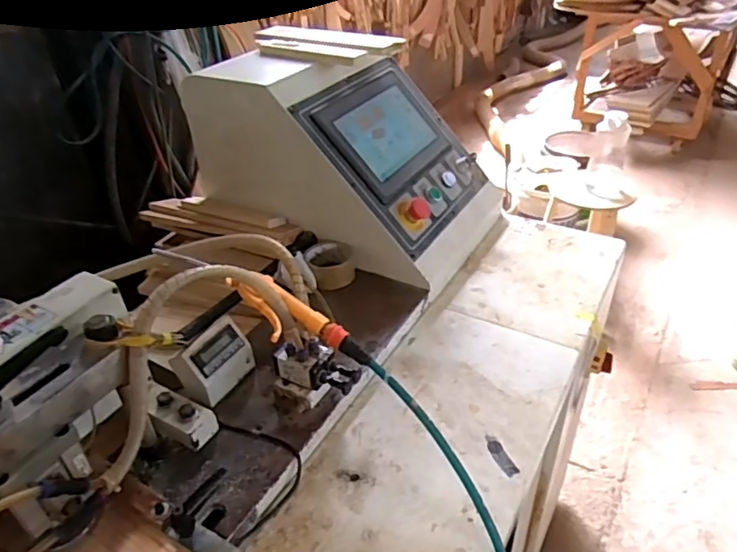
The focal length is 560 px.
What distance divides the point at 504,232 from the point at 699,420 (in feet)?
3.380

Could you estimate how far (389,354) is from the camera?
2.678 ft

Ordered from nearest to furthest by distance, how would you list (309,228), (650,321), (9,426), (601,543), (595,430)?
(9,426) → (309,228) → (601,543) → (595,430) → (650,321)

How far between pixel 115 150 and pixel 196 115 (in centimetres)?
66.5

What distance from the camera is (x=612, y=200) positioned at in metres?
1.787

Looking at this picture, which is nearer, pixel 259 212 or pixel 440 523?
pixel 440 523

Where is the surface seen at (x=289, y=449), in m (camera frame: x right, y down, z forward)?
(-0.094, 0.207, 0.667)

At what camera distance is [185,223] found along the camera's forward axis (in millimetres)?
1033

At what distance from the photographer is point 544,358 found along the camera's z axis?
2.627 feet

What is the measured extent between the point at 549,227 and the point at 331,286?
1.519 ft

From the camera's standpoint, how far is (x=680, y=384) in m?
1.743

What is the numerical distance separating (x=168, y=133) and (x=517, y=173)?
4.251ft

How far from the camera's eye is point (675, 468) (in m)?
1.512

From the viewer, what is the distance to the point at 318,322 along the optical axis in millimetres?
669

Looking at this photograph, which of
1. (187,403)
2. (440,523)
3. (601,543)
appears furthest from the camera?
(601,543)

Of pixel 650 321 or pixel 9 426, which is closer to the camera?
pixel 9 426

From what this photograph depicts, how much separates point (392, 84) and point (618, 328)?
4.433 feet

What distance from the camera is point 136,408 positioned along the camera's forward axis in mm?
578

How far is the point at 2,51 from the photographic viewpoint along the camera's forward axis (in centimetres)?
159.9

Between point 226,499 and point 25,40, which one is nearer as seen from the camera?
point 226,499

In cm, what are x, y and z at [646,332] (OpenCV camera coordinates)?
(96.0, 19.4, 193.8)

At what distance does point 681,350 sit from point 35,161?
83.83 inches

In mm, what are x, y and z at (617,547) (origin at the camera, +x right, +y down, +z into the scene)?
(602, 657, 1352)
